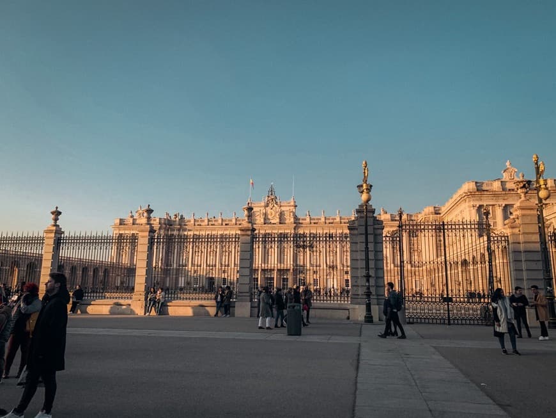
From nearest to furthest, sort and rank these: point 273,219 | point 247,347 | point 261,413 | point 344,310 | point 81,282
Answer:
point 261,413 < point 247,347 < point 344,310 < point 81,282 < point 273,219

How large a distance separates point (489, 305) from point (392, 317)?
8.71 metres

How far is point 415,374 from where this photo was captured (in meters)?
7.88

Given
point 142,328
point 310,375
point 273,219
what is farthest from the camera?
point 273,219

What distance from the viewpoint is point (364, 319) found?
59.0 ft

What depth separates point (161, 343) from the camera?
11.6 m

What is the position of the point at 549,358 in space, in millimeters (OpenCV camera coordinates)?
(6546, 3609, 10000)

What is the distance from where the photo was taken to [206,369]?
8.02 metres

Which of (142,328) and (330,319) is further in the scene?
(330,319)

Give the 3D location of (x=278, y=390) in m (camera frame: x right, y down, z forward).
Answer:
(0.01, 2.84, 6.51)

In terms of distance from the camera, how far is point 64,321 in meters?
5.17

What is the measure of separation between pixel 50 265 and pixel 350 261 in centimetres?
1637

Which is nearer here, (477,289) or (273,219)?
(477,289)

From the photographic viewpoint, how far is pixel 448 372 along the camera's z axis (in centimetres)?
809

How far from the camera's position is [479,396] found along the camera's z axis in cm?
633

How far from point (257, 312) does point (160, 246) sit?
338 inches

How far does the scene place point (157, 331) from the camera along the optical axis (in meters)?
14.6

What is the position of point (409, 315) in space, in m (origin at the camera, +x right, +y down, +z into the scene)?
(7.15, 5.78, 22.45)

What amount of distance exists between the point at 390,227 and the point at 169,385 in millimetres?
61807

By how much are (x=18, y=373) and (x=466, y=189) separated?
60.3 metres

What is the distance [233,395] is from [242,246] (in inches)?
600

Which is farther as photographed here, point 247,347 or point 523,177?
point 523,177

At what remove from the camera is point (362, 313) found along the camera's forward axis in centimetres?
1930
